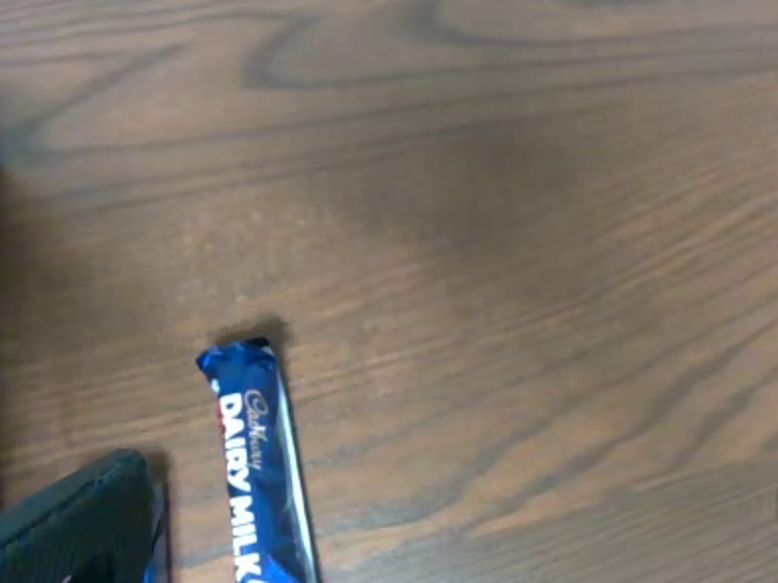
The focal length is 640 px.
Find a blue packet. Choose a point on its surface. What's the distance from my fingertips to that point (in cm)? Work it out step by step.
Where the fingertips would meet: pixel (454, 498), depth ≈ 9.5 cm
Blue packet: pixel (275, 564), depth ≈ 25.8 cm
Ahead = object depth - fingertip depth = 25.8 - 9.5 = 16.3 cm
Right of the fingertips ≈ -7.3 cm
Down from the fingertips ≈ 8.7 cm
Total distance = √(ahead² + right² + down²) = √(16.3² + (-7.3)² + 8.7²) = 19.9 cm
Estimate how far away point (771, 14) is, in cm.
37.4
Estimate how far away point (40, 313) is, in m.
0.311
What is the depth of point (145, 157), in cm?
33.7
